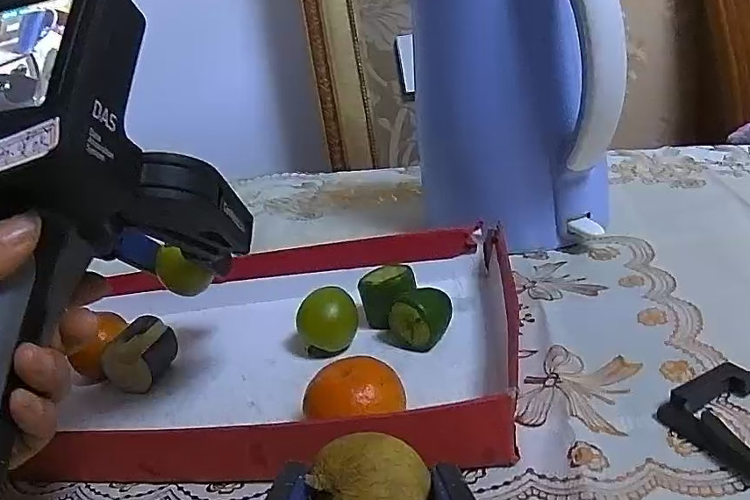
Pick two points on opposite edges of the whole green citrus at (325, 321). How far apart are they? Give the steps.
Physical size ≈ 3.7 cm
Edge pixels: (297, 333), (360, 308)
Apparent size = sqrt((360 - 297)^2 + (333 - 308)^2) = 68 px
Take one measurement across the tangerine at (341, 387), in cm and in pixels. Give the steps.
Physical size ≈ 4.2 cm
Edge pixels: (305, 391), (402, 382)
Apparent size = sqrt((402 - 305)^2 + (391 - 382)^2) = 97 px
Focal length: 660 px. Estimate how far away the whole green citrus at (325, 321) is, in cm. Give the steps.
Distance from the camera = focal length * physical size / apparent size = 660 * 3.7 / 68 = 35.9 cm
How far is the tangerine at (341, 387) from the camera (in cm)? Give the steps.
Distance from the camera = focal length * physical size / apparent size = 660 * 4.2 / 97 = 28.6 cm
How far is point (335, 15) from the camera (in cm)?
89.8
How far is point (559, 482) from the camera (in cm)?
24.7
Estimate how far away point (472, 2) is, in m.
0.401
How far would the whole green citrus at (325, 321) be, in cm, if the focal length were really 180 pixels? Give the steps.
Distance from the camera = focal length * physical size / apparent size = 180 * 3.7 / 68 = 9.8 cm
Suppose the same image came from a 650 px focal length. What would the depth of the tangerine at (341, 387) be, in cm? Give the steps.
Distance from the camera = focal length * physical size / apparent size = 650 * 4.2 / 97 = 28.1 cm
